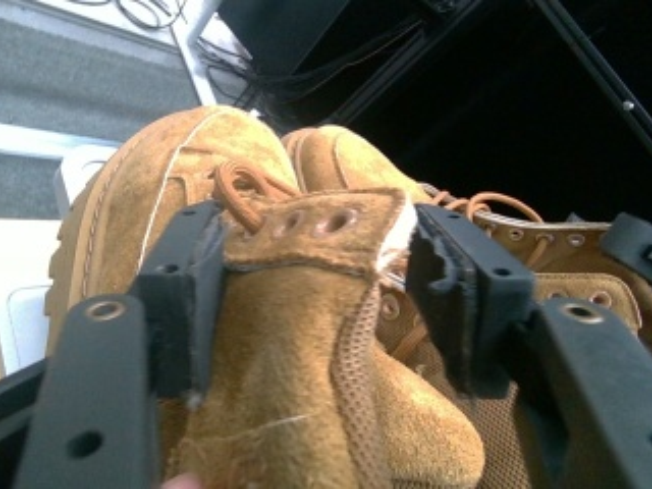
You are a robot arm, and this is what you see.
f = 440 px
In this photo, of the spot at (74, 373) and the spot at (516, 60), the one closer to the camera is the spot at (74, 373).
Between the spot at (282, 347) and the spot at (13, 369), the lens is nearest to the spot at (282, 347).
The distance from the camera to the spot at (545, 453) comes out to 7 centimeters.
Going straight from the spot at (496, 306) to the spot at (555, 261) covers 23 centimeters.
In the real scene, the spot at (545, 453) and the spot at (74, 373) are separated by 7 centimeters, point to point.
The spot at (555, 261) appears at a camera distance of 28 centimeters.
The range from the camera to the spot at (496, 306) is 8 centimeters.
